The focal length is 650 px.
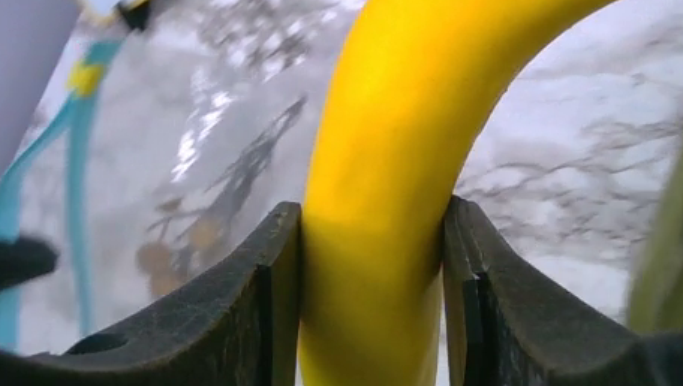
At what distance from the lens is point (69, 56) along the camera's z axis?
76.4 centimetres

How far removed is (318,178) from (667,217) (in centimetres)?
12.7

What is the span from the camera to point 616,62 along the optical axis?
0.384m

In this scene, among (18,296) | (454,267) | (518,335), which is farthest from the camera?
(18,296)

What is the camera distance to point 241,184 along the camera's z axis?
0.550 m

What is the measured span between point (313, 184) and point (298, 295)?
2.2cm

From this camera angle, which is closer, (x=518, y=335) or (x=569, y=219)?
(x=518, y=335)

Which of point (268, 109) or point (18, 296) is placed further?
point (18, 296)

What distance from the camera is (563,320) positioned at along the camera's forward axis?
3.02 inches

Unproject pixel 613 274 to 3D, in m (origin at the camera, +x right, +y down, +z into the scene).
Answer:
(0.154, 0.046, 0.360)

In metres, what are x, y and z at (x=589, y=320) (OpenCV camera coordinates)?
(0.030, 0.015, 0.077)

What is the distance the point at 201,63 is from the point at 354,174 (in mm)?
529

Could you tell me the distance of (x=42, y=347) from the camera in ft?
2.152

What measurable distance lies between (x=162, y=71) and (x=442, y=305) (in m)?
0.568

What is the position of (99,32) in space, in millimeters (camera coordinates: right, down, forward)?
(-269, -181, 741)

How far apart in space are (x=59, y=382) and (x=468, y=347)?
6.4 centimetres

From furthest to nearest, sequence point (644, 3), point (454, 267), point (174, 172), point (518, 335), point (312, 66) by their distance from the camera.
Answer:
point (174, 172)
point (312, 66)
point (644, 3)
point (454, 267)
point (518, 335)

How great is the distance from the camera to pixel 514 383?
6.3 cm

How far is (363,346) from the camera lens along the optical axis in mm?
136

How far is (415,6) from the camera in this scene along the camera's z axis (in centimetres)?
11.0

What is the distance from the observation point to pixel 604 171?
0.375 metres

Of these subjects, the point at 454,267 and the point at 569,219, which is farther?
the point at 569,219

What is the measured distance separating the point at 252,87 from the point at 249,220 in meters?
0.120
